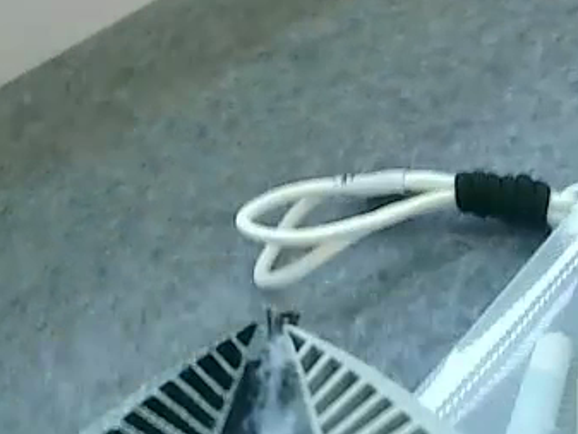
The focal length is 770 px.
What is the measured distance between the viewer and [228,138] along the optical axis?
373 millimetres

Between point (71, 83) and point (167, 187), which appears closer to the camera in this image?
point (167, 187)

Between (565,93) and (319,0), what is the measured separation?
161mm

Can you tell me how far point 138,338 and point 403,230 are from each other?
0.373ft

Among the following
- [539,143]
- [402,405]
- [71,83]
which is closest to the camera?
[402,405]

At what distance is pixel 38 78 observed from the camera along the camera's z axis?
19.00 inches

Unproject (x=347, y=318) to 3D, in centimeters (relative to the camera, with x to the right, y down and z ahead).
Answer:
(2.1, 3.6, 27.9)

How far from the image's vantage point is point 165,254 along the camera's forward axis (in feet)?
1.10

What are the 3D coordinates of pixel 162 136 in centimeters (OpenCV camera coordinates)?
(-6.4, -4.1, 39.4)

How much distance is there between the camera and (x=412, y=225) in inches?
11.67

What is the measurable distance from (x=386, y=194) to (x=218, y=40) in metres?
0.17

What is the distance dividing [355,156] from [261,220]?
4.9 cm

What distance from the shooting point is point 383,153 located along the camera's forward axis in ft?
1.07

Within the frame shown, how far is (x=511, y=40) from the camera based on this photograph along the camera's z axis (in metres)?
0.34

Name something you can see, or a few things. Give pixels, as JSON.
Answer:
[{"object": "looped white cord", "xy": [325, 213]}]

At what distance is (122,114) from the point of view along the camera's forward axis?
1.383ft

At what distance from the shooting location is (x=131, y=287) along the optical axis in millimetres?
330

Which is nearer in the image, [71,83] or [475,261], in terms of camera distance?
[475,261]
